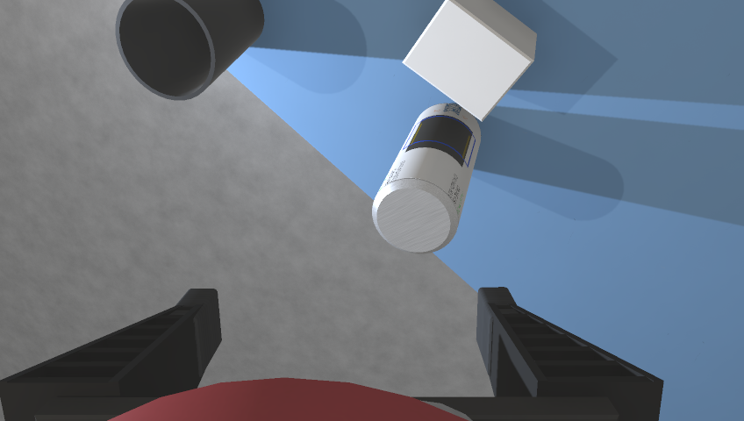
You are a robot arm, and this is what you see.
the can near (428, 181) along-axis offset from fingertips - 18.0 centimetres
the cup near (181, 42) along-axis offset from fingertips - 29.5 centimetres
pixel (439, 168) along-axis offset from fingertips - 19.7 centimetres
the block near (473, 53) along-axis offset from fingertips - 21.7 centimetres
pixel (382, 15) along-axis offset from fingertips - 29.6 centimetres
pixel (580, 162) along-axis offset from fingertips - 28.8 centimetres
